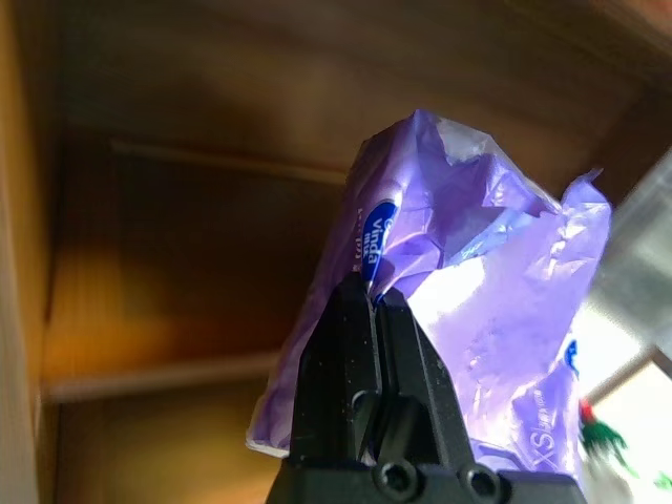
Q: Quick one: pixel (405, 350) nearer the lens than pixel (490, 343)?
A: Yes.
Q: Pixel (597, 255) from pixel (442, 483), distance in inches? A rough figure will do. Reply in plain English.
A: 5 inches or so.
Q: how far is pixel (336, 410) from pixel (490, 343) in real life
In inches, please. A rough figure will do. Reply in plain English.
A: Approximately 3 inches.
Q: I'd like the distance from the camera to pixel (336, 410). In inches, please. A rough figure will do. Reply in plain English.
A: The camera is 3 inches from pixel (336, 410).
Q: I'd like the distance from the camera to pixel (487, 327). In inches, please. A rough figure will do. Reply in plain English.
A: Roughly 5 inches from the viewpoint.
Q: How far from the camera would you say pixel (597, 255) is in inches? A rough figure will do. Reply in plain English.
A: About 6 inches.
Q: Need depth of pixel (555, 359) from the camera. In inches, please. A rough figure will do. Reply in plain English.
A: The camera is 6 inches from pixel (555, 359).
Q: Compute the norm of the vector from pixel (555, 359) to pixel (405, 350). In inches, please. A rough figure will do. Reply in plain English.
A: Looks like 4 inches.
